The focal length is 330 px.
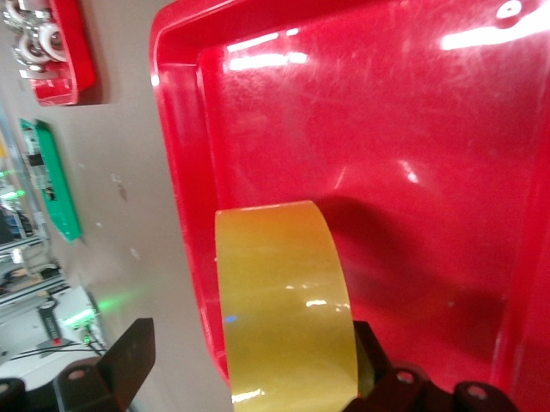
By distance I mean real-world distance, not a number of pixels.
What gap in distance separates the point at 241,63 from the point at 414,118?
0.407 ft

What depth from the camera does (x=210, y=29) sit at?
20.2 cm

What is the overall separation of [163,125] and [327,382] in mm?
220

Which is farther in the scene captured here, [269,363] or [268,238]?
[268,238]

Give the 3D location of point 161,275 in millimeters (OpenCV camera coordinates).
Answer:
(-167, 98, 481)

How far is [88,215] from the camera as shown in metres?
0.76

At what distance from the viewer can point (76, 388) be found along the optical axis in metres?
0.10

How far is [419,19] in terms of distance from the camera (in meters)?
0.13

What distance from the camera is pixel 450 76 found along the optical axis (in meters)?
0.13

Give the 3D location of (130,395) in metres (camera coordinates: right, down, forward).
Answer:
(-0.056, 0.072, 0.126)

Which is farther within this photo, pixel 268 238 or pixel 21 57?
pixel 21 57

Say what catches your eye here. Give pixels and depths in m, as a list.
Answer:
- tray floor (386, 130): 0.156 m
- tape (279, 300): 0.127 m

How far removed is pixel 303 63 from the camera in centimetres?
17.9

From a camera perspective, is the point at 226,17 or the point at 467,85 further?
the point at 226,17

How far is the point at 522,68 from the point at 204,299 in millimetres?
289

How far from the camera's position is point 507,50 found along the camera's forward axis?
11.4cm

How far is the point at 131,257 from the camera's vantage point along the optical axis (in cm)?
58.4

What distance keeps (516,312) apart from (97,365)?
0.16 meters
